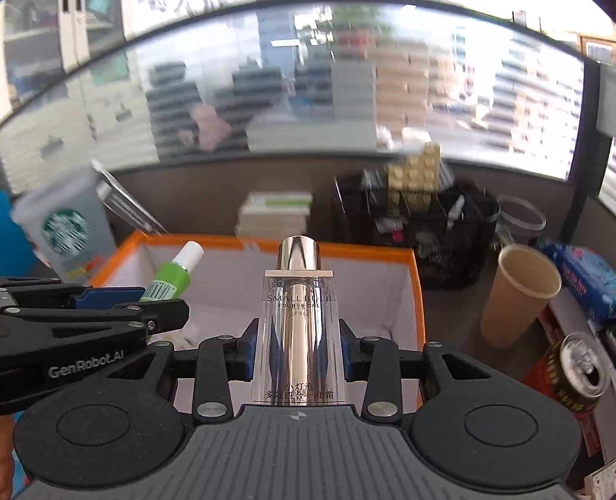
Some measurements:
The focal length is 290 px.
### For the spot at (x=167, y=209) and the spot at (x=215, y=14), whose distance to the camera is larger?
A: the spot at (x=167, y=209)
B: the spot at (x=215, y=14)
A

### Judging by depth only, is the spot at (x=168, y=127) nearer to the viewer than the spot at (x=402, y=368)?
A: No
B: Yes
A

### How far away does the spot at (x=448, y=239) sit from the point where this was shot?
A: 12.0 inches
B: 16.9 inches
A

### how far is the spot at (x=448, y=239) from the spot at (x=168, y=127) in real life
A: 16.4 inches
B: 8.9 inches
A

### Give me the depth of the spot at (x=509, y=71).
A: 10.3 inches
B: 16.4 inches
A

